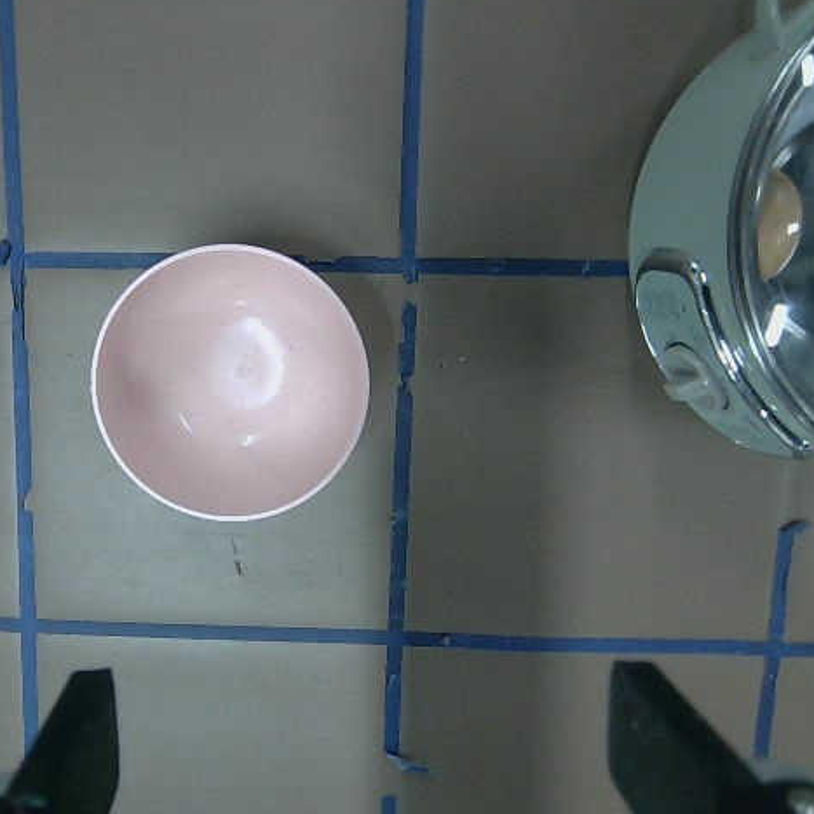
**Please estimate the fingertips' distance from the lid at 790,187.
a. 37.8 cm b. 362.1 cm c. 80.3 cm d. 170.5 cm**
a. 37.8 cm

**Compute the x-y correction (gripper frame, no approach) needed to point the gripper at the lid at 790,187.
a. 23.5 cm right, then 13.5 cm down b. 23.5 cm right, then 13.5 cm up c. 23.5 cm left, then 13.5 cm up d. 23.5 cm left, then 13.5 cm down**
b. 23.5 cm right, then 13.5 cm up

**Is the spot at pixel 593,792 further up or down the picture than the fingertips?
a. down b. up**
a. down

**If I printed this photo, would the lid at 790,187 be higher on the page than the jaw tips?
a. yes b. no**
a. yes

